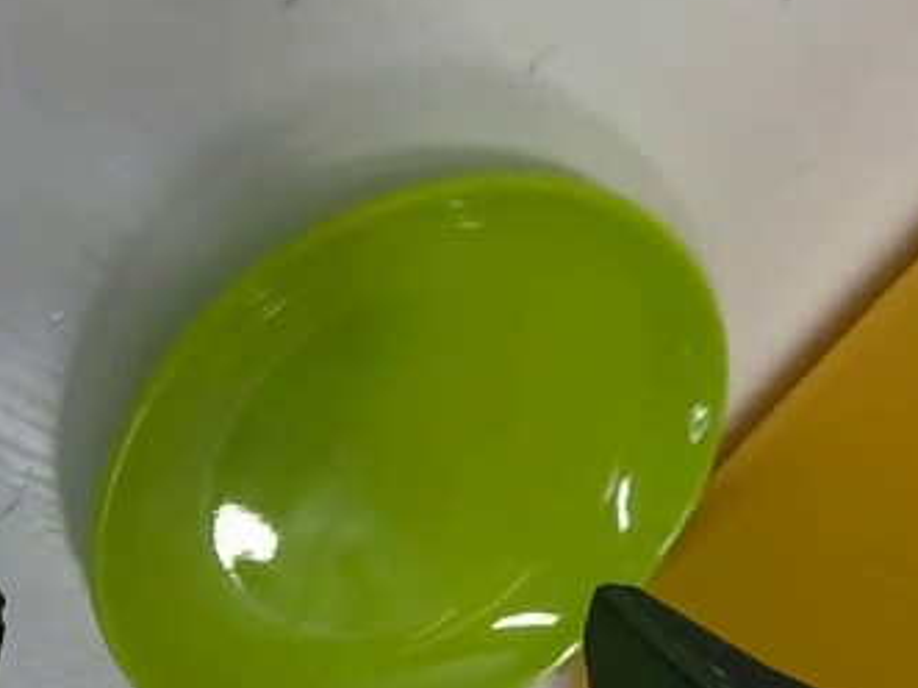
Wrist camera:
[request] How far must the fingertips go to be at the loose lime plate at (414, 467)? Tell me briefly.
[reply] The loose lime plate at (414, 467) sits 0.100 m from the gripper's fingertips.
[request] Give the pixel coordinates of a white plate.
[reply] I can't find the white plate in this picture.
